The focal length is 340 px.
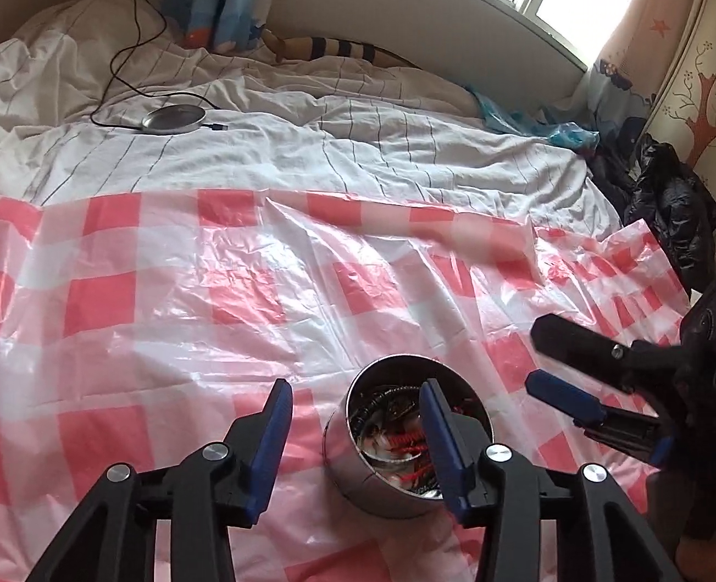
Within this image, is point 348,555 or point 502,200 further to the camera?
point 502,200

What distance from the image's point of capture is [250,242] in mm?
287

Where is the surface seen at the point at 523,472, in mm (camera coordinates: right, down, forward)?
(40, 43, 66)

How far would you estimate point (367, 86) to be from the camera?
0.664 metres

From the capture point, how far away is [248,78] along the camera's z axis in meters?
0.542

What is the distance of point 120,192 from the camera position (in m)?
0.268

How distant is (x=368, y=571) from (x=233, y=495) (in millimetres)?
141

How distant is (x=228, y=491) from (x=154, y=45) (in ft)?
2.478

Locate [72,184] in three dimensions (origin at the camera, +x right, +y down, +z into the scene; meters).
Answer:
(-0.315, -0.122, 0.263)

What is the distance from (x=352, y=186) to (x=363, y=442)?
30.1cm

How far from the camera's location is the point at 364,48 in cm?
77.9

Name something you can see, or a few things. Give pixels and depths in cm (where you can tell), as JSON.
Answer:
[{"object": "red string bracelet", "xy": [405, 439]}, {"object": "red-and-white checked plastic sheet", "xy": [136, 330], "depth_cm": 18.1}, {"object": "white striped duvet", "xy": [356, 154], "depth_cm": 51.9}, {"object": "steel bowl", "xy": [356, 486], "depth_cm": 16.5}, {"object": "black jacket", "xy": [675, 209]}]

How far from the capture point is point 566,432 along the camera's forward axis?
252 mm

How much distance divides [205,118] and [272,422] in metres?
0.491

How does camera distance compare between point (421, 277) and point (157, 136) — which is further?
point (157, 136)

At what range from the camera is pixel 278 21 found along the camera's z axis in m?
0.675

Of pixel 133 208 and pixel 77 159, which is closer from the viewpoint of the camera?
pixel 133 208

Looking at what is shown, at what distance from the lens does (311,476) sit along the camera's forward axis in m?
0.177
